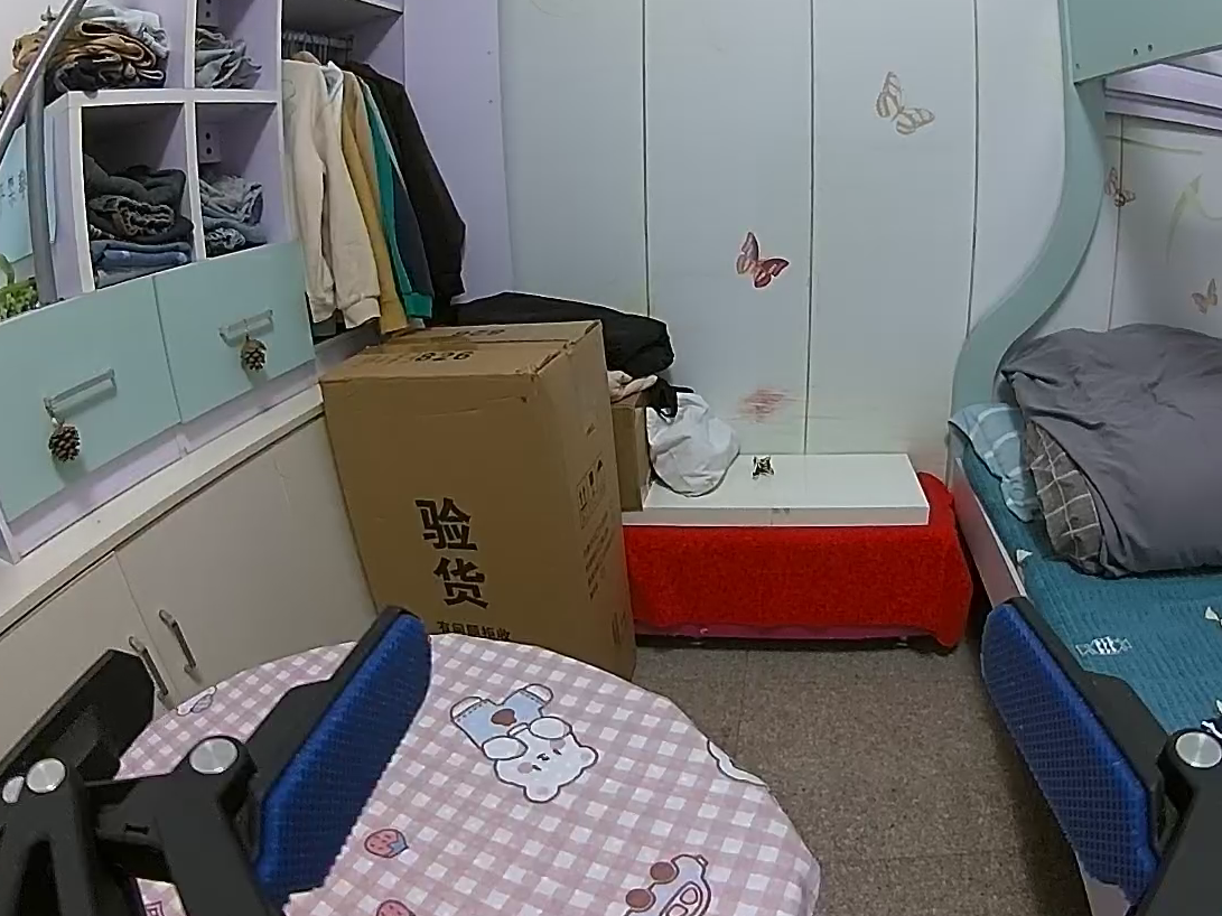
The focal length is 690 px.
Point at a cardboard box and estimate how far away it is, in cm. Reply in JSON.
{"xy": [631, 413], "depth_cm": 145.8}
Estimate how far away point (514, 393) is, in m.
1.02
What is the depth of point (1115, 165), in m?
1.42
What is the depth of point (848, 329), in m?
1.66
